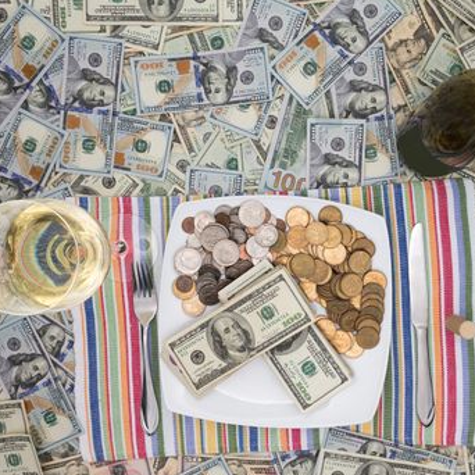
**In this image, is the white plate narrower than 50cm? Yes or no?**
Yes

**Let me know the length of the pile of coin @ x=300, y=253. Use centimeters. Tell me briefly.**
From one end to the other, the pile of coin @ x=300, y=253 is roughly 20.9cm.

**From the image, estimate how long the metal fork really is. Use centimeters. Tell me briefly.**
Judging from the image, the metal fork is about 17.3cm long.

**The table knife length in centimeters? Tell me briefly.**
End to end, the table knife spans about 20.7cm.

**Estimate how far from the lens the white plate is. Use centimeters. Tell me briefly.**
The camera sees the white plate at a depth of 108.0cm.

